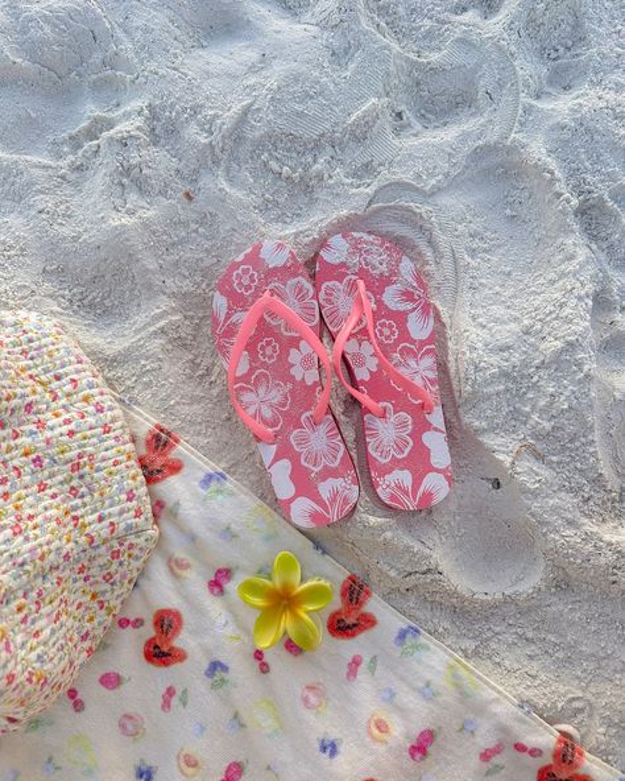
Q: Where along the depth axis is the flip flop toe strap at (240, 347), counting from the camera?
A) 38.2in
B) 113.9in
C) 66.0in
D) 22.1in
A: A
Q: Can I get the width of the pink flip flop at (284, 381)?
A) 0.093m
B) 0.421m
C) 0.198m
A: A
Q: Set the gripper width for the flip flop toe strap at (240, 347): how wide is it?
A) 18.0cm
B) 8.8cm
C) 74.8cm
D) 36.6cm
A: B
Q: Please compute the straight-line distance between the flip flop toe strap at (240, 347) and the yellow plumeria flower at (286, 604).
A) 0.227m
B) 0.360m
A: A
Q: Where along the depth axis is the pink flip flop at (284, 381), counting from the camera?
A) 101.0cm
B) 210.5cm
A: A
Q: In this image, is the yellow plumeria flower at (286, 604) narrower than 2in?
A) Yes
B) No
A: B
